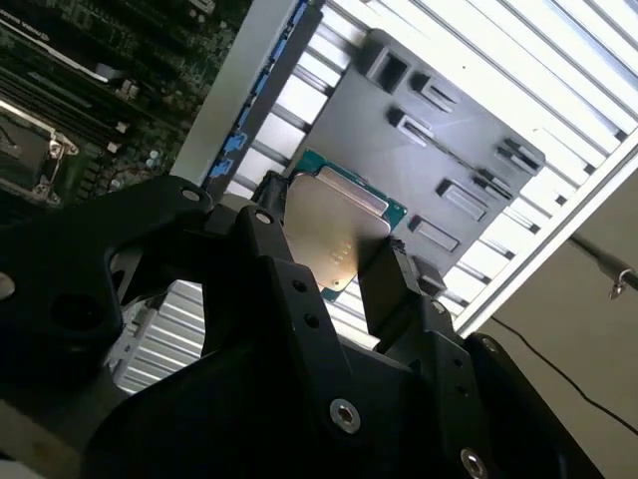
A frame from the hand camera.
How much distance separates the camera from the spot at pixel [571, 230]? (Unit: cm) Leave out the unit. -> 44.0
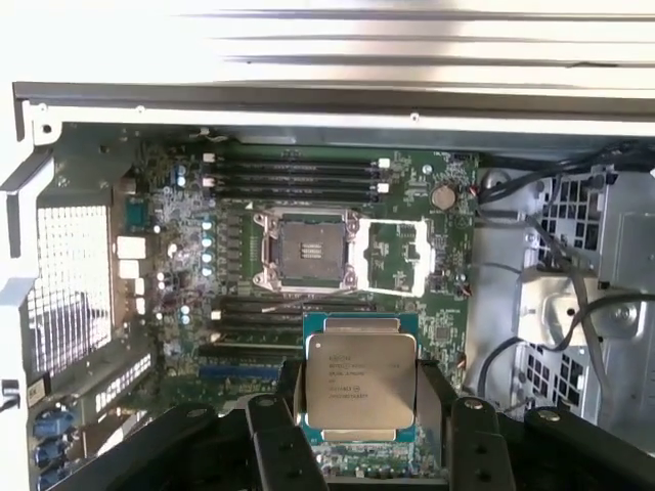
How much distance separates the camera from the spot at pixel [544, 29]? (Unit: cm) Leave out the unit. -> 19.7
